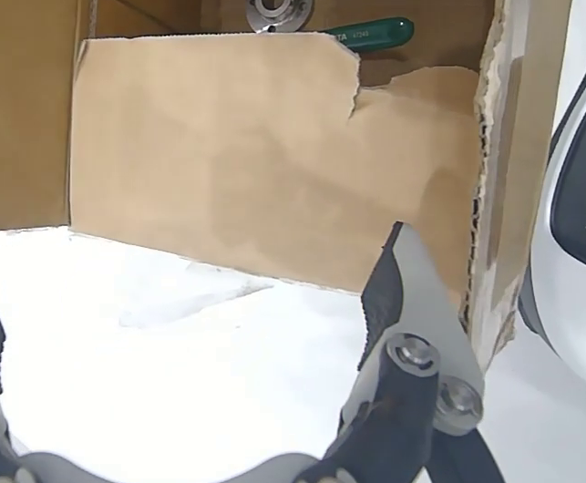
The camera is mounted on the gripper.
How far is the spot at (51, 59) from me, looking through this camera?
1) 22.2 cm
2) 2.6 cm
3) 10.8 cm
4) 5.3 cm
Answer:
1) 22.2 cm
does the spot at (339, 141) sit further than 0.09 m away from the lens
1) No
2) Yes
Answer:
2) Yes
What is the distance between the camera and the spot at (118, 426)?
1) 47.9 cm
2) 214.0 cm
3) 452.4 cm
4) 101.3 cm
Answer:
1) 47.9 cm
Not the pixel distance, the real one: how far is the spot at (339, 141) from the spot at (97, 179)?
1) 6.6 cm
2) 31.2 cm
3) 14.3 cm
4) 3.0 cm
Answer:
3) 14.3 cm
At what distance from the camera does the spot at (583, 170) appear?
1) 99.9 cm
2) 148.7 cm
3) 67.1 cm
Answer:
3) 67.1 cm
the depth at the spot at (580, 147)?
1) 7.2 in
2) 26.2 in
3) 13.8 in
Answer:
2) 26.2 in
